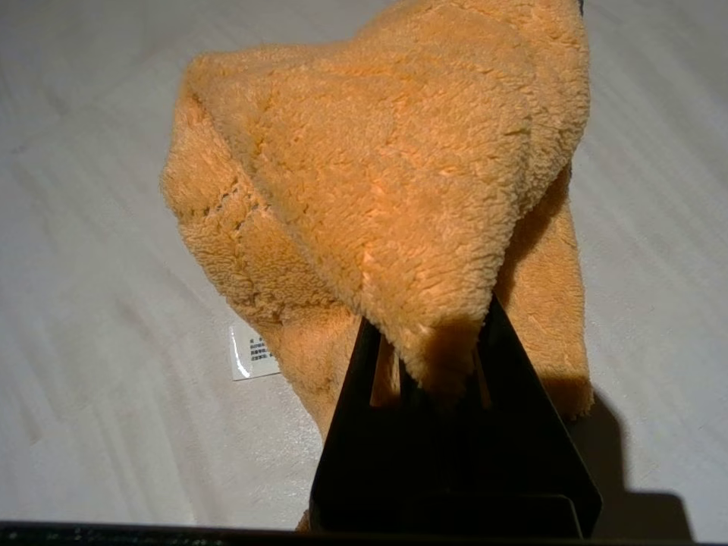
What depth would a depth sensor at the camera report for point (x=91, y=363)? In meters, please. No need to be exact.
0.21 metres
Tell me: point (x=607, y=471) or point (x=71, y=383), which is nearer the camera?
point (x=607, y=471)
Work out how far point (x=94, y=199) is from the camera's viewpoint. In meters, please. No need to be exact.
0.23 metres
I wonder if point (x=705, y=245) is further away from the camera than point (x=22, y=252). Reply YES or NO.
NO
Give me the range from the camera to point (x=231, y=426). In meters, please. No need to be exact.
0.19 metres
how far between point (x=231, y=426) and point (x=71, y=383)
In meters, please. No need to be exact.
0.07 metres
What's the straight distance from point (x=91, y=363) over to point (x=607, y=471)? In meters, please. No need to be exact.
0.20 metres
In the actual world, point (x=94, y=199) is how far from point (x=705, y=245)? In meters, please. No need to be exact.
0.26 metres
